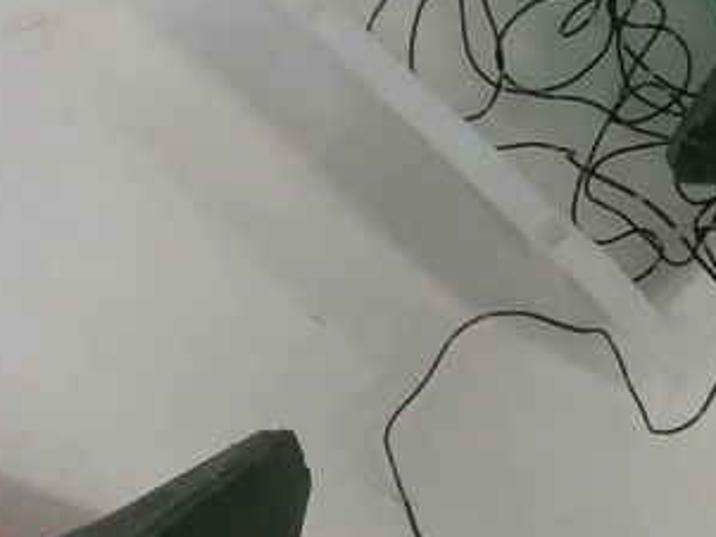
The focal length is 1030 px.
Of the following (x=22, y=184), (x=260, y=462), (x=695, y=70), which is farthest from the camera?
(x=22, y=184)

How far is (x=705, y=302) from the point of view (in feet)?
1.07

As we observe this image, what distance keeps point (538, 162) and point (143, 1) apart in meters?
0.15

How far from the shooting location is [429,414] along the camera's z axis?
0.34m

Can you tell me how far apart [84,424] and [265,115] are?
11.8 cm

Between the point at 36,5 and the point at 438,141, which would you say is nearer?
the point at 438,141

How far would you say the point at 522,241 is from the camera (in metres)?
0.34

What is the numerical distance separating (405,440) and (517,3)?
0.15 meters

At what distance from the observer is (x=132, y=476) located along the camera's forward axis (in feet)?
1.18

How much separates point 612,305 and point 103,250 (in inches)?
6.72

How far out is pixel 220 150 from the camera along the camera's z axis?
36.9cm

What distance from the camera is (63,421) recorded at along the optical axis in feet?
1.20

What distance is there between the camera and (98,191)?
37.5 cm

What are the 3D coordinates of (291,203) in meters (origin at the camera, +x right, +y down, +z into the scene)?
(-0.020, -0.022, 0.362)

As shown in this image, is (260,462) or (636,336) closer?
(260,462)

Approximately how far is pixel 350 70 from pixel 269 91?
28 millimetres

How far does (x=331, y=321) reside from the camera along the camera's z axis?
0.35 meters

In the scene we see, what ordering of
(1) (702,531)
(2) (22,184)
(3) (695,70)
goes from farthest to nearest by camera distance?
1. (2) (22,184)
2. (3) (695,70)
3. (1) (702,531)

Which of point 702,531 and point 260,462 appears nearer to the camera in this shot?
point 260,462

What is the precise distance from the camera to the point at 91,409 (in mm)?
365

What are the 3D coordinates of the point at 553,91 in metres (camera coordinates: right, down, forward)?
(0.066, -0.060, 0.348)

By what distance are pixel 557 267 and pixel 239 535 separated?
0.23m

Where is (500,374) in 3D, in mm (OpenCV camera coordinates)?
(48, 35, 339)
